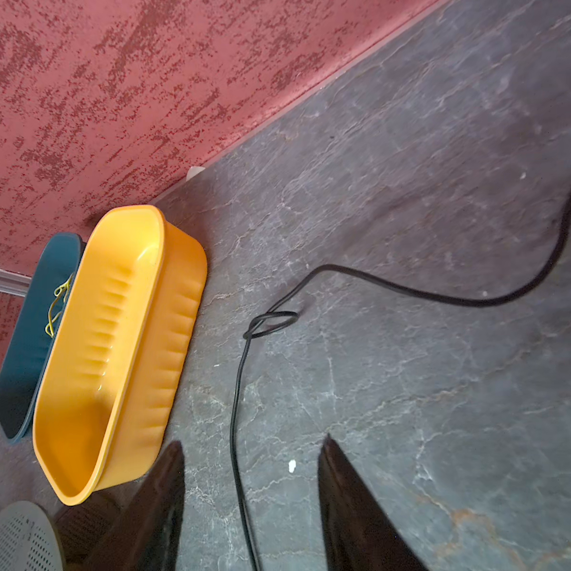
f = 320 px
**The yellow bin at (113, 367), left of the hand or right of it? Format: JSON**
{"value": "left"}

